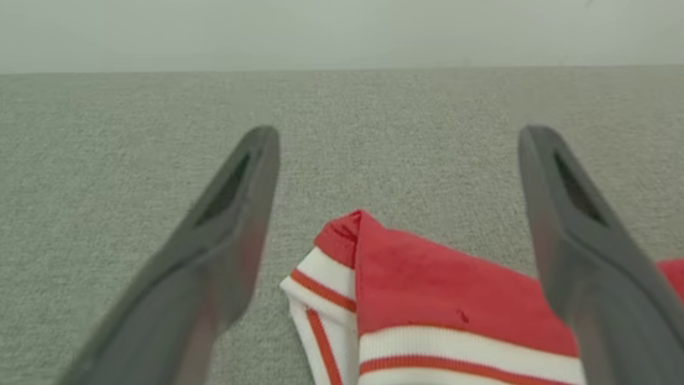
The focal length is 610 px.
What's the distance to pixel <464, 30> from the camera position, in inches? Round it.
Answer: 21
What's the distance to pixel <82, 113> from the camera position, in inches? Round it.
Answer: 13
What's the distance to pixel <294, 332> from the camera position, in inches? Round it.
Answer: 8
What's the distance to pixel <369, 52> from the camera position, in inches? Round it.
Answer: 21
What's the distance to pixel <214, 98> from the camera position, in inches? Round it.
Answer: 14
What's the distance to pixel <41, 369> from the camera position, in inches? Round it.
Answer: 8
